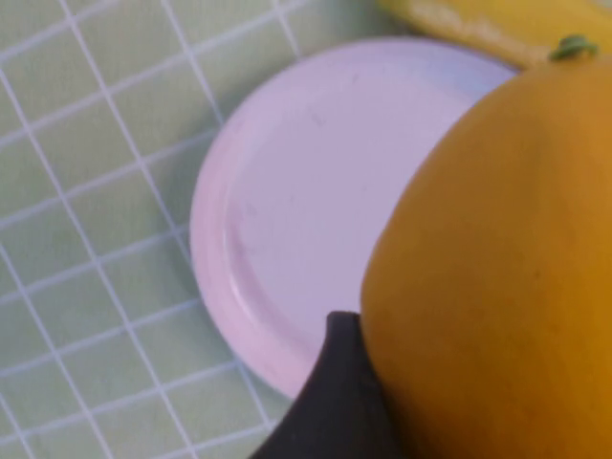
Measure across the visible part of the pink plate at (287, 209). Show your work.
Physical size ≈ 15.7 cm
Opposite edges: (218, 328), (409, 39)
Size in the image = sqrt((409 - 218)^2 + (328 - 39)^2) = 346 px
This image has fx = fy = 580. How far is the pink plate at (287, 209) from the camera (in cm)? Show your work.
Distance = focal length * physical size / size in the image = 580 * 15.7 / 346 = 26.3 cm
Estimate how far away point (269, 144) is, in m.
0.28
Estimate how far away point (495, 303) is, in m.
0.08
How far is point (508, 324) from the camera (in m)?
0.08
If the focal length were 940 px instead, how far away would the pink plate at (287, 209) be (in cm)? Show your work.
Distance = focal length * physical size / size in the image = 940 * 15.7 / 346 = 42.7 cm
